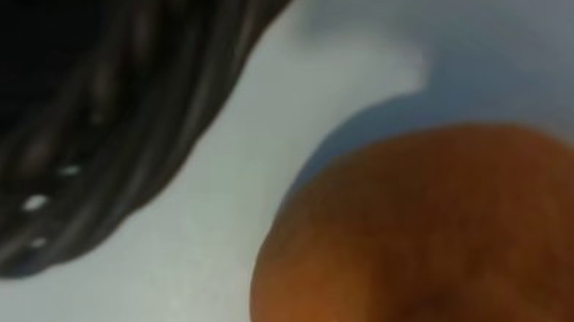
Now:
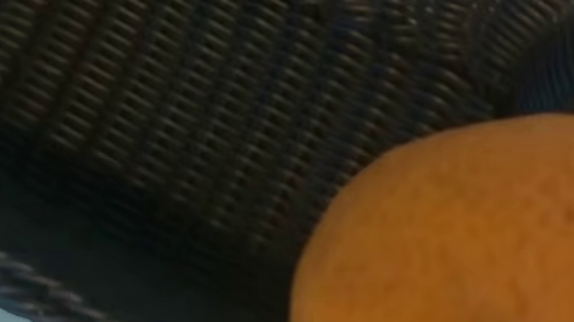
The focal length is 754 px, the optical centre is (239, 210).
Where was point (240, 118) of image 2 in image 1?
out of view
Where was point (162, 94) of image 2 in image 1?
out of view
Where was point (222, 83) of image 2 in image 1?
out of view
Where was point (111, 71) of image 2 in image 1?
out of view
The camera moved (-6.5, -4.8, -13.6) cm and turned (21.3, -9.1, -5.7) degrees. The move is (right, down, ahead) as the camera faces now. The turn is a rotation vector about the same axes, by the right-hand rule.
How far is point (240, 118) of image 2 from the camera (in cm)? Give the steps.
Same point in image 1: out of view, so can't triangulate
Depth by eye ~ 34.4 cm
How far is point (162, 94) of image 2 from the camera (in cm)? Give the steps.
Same point in image 1: out of view, so can't triangulate
Depth by eye ~ 35.4 cm
